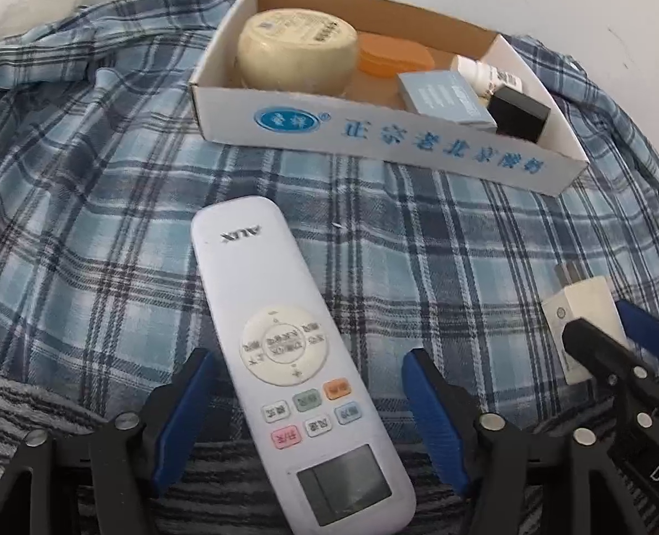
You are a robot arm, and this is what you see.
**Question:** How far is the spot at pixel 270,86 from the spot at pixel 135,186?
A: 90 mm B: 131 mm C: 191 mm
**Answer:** A

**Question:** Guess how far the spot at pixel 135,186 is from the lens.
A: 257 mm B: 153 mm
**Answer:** B

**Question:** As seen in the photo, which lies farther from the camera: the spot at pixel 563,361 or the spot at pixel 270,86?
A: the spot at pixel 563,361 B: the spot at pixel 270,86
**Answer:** B

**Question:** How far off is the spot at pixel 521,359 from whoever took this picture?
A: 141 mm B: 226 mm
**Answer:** A

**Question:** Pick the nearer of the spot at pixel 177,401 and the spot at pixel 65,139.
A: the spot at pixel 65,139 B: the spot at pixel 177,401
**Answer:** B

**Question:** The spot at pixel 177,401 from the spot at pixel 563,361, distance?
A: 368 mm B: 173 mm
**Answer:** B

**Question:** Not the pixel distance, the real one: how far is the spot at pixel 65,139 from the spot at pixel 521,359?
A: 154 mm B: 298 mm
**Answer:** B

